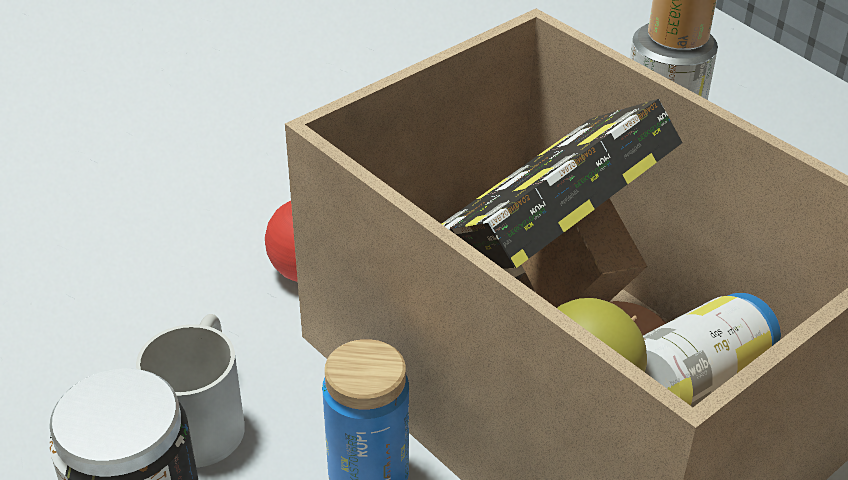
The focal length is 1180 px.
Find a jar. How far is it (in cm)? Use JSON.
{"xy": [366, 412], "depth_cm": 80.6}
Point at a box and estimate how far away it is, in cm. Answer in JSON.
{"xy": [565, 183], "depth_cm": 82.2}
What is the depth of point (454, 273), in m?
0.770
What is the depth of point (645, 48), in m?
1.022
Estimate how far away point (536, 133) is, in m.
1.048
